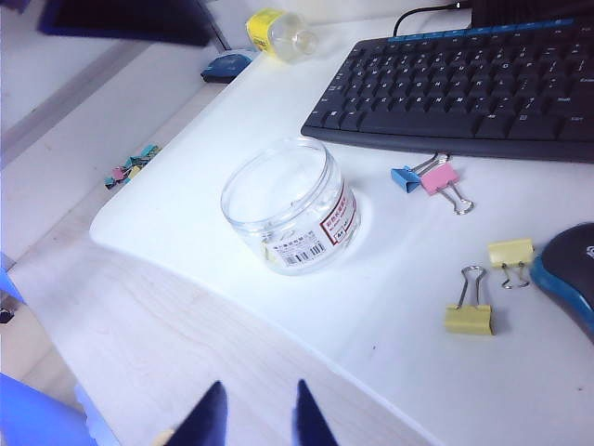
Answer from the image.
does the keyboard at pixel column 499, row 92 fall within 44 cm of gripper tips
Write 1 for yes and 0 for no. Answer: 1
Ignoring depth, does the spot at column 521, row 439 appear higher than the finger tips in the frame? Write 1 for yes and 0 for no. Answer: 0.
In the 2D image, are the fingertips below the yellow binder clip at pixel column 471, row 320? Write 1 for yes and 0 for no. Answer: 1.
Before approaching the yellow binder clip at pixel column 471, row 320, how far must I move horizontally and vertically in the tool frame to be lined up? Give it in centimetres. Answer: The gripper should go 10.5 cm right and 9.7 cm down.
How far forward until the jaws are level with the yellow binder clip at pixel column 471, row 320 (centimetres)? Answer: Approximately 12.1 cm.
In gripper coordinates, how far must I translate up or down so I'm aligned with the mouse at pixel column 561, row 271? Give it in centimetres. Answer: The up/down offset of the mouse at pixel column 561, row 271 from the tool axis, in the gripper frame, is 5.5 cm down.
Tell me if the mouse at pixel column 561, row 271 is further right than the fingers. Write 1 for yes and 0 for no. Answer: 1
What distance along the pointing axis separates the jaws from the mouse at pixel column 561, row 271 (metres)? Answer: 0.115 m forward.
